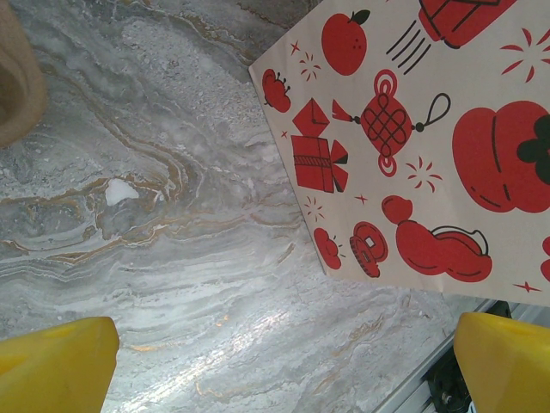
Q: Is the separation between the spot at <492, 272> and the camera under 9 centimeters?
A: No
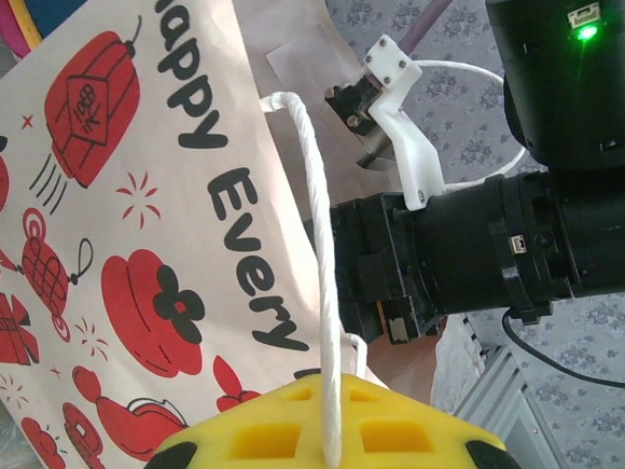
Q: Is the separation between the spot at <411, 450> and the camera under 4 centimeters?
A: No
